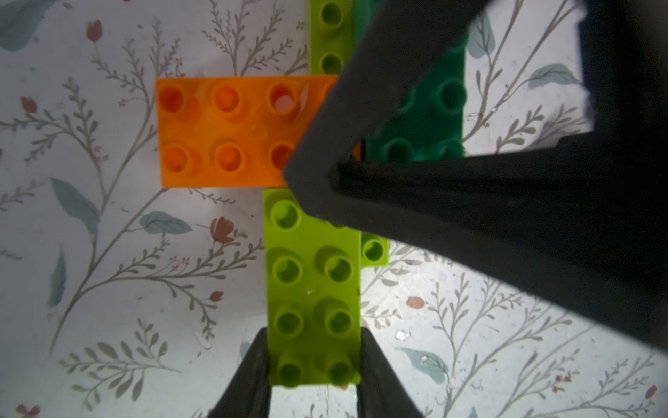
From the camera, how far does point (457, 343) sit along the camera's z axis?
120 millimetres

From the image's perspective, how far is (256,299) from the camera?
11.2 centimetres

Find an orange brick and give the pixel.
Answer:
(223, 131)

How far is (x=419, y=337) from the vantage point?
0.388ft

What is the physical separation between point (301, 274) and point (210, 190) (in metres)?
0.061

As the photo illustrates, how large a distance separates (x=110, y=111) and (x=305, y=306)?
0.113 m

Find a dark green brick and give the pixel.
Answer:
(433, 116)

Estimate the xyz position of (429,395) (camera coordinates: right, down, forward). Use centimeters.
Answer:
(5.9, 9.2, 12.2)

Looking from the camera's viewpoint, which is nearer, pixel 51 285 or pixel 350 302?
pixel 350 302

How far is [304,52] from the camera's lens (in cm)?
10.2

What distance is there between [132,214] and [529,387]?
0.216 metres

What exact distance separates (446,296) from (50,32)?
210 millimetres

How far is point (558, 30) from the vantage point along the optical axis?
0.348ft

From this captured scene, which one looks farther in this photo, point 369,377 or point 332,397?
point 332,397

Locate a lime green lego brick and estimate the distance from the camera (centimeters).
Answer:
(312, 289), 7.4 centimeters

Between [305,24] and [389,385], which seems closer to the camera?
[389,385]

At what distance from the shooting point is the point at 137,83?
10.1 centimetres

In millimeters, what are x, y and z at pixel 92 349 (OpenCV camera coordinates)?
(-108, 64, 111)

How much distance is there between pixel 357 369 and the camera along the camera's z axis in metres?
0.076

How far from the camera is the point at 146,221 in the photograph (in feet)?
0.350
